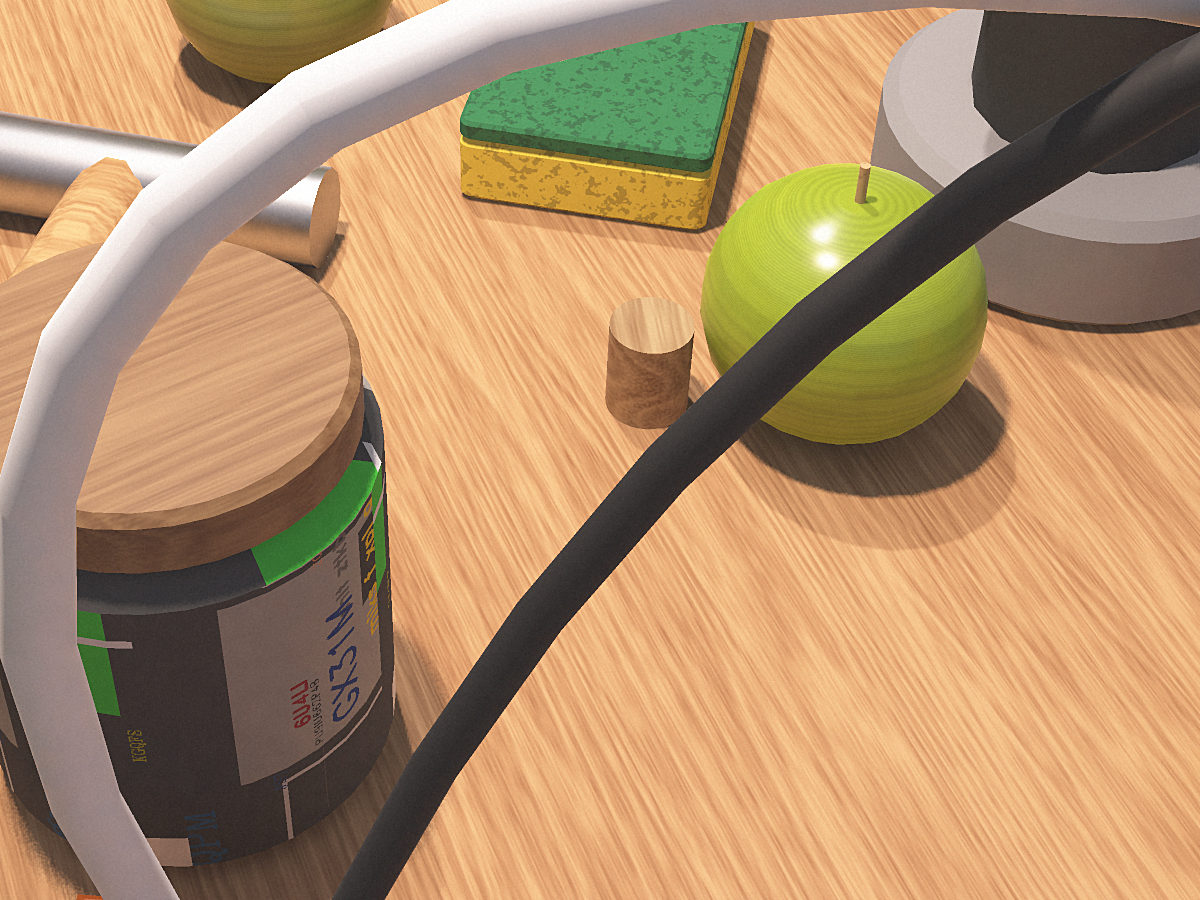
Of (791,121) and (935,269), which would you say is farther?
(791,121)

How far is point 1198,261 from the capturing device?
540 mm

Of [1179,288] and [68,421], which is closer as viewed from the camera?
[68,421]

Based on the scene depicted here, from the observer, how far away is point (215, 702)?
384 millimetres

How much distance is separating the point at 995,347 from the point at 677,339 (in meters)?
0.094

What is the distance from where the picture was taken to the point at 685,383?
516 mm

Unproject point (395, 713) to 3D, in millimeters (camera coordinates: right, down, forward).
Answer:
(-44, 57, 454)

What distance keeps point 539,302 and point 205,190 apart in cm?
33.2

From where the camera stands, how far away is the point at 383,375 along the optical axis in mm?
530

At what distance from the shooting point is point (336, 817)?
434 millimetres

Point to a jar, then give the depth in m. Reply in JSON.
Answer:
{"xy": [224, 558], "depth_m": 0.366}

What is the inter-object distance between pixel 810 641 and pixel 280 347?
0.500 ft

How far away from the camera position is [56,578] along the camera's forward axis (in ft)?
0.838

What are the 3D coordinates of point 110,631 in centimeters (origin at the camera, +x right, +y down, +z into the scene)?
(-8.6, 3.2, 36.6)

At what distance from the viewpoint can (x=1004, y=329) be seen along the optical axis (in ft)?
1.810

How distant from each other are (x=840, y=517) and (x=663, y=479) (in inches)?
9.40

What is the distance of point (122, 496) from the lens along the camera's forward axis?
1.165 ft

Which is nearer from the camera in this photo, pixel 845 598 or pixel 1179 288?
pixel 845 598
